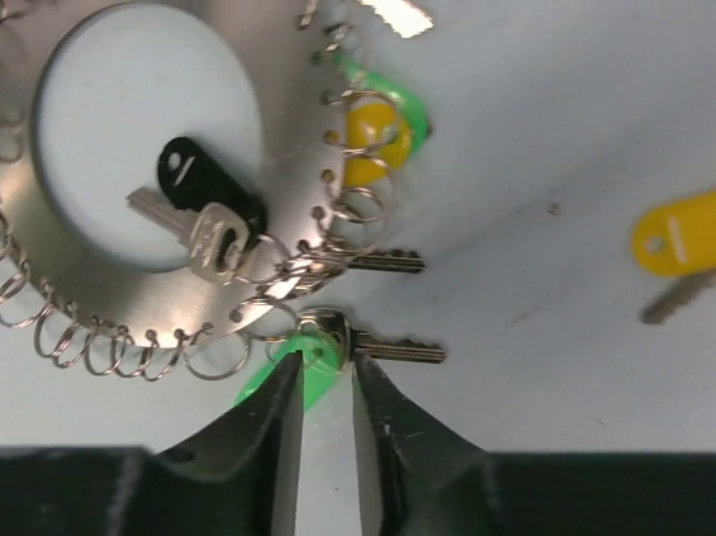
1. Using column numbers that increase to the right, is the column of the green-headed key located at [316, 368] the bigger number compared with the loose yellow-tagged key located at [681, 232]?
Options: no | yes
no
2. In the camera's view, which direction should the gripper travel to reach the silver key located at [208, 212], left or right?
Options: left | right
left
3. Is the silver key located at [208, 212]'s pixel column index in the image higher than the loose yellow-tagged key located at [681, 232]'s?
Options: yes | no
no
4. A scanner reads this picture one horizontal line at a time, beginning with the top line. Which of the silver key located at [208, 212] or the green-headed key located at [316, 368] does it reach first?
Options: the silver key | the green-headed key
the silver key
